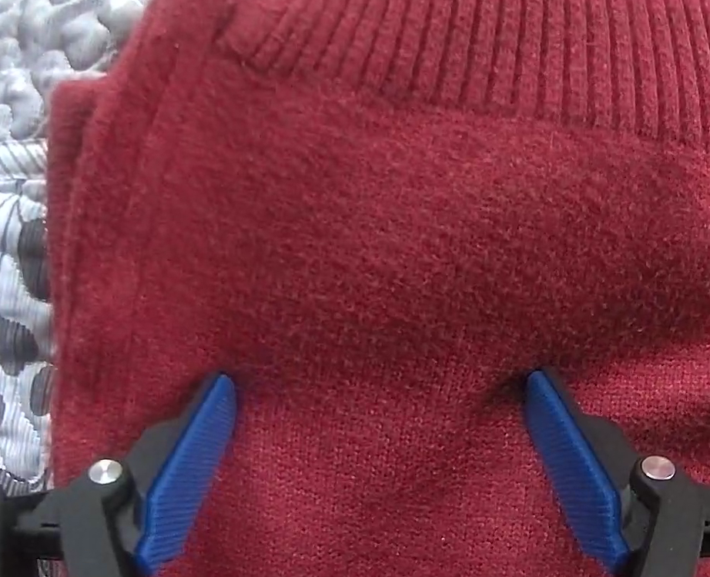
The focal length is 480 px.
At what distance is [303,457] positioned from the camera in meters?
0.107

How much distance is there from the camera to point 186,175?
0.111 m

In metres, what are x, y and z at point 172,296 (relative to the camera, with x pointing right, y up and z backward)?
(-0.045, -0.003, -0.110)

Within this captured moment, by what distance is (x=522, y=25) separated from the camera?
105 mm

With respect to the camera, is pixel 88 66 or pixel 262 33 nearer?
pixel 262 33

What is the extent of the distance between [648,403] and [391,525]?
0.068 meters

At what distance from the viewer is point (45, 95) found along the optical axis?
5.61 inches

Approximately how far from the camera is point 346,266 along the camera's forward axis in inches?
4.17

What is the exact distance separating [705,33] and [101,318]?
184 mm

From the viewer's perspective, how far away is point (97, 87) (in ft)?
0.397

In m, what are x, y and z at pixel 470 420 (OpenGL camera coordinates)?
(0.027, -0.031, -0.104)

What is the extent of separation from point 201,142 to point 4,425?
0.119m

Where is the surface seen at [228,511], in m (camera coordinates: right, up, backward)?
(-0.031, -0.055, -0.105)

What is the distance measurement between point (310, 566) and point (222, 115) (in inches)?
4.57

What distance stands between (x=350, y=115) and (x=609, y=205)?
67 millimetres

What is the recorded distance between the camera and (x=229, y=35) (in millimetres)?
116

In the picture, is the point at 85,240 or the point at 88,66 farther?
the point at 88,66

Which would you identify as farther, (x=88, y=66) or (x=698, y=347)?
(x=88, y=66)

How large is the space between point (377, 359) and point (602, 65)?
95mm

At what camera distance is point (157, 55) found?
0.109 metres

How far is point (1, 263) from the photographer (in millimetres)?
132
